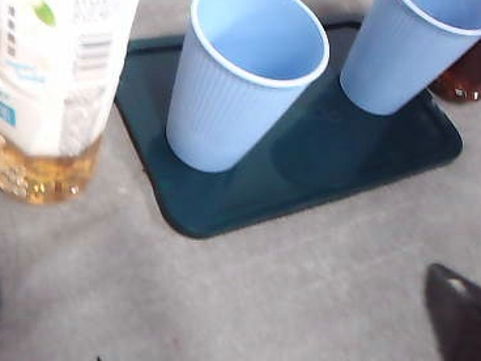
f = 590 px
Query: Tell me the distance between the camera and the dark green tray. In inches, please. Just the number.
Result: 17.7
